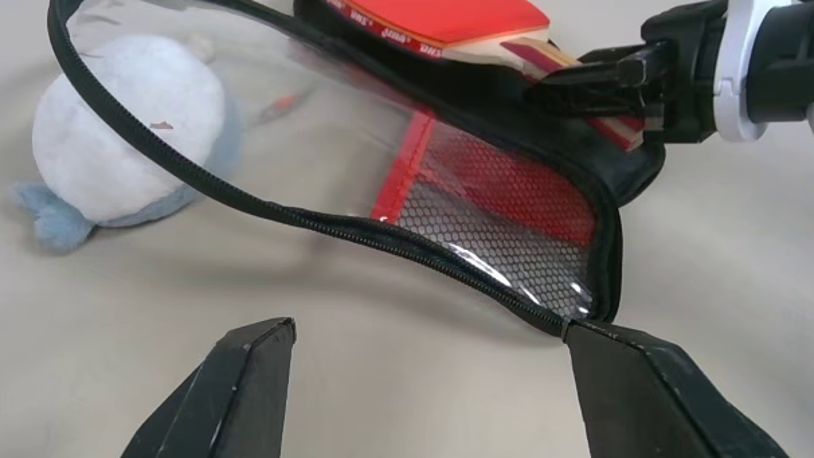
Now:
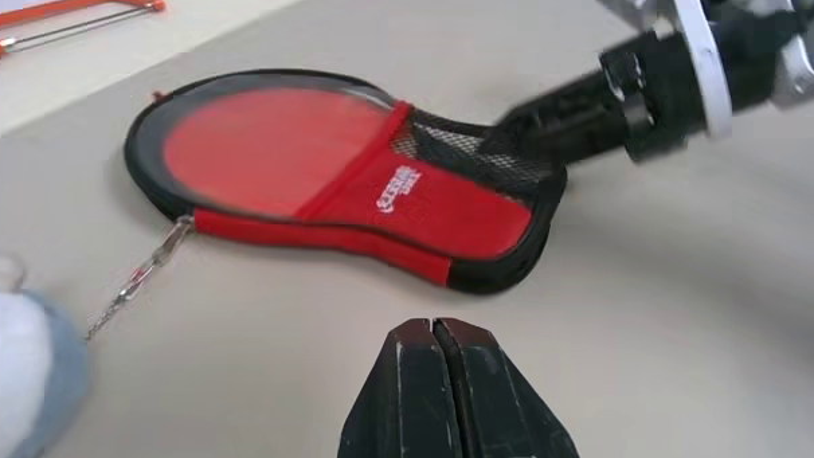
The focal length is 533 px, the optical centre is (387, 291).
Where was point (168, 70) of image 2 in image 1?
out of view
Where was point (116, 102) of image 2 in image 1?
out of view
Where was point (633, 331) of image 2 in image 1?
[705, 276]
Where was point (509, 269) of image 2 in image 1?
[613, 189]
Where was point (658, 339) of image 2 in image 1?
[726, 290]
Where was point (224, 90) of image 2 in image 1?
out of view
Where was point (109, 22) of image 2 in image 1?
out of view
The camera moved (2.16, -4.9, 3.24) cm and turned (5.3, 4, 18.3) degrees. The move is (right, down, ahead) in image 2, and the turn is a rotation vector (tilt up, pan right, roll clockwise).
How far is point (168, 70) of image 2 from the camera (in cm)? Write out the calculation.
Same point in image 1: out of view, so can't triangulate
Depth: about 40.9 cm
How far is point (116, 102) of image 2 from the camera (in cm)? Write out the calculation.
Same point in image 1: out of view, so can't triangulate
Depth: about 37.1 cm
